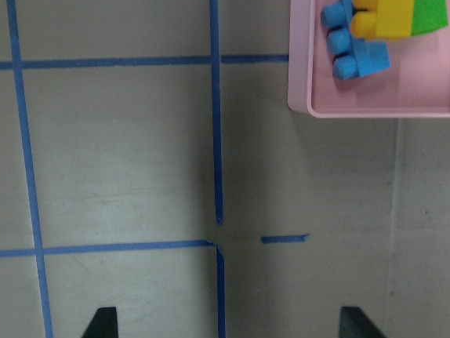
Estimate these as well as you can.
The approach depth from the fingertips to the yellow block at pixel <386, 19> is about 26.2 centimeters.
In the wrist camera frame, the gripper points at the yellow block at pixel <386, 19> by going up.
Centering the tool tip on the yellow block at pixel <386, 19> calls for a sideways translation of 18.6 centimeters right.
